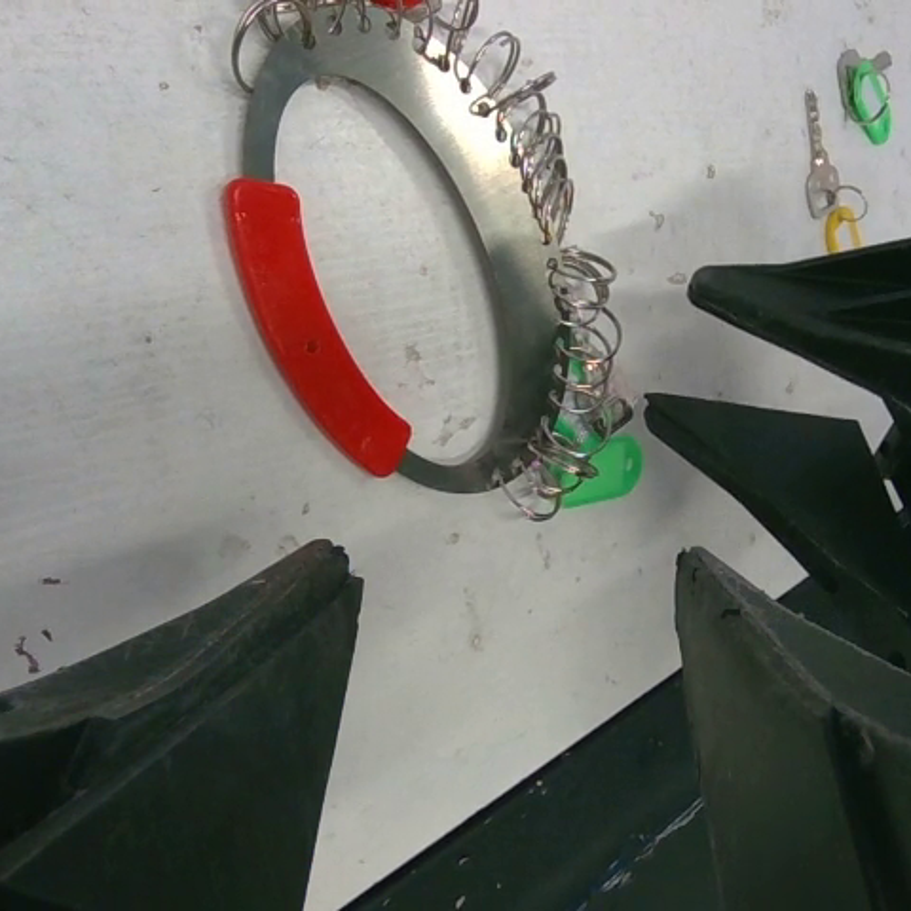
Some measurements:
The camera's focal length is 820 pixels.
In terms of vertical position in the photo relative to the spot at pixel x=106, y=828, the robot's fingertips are further up.
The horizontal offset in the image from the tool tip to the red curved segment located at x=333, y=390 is 4.8 centimeters to the left.
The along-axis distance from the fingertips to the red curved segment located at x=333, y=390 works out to 6.5 centimeters.
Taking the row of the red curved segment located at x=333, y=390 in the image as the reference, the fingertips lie below it.
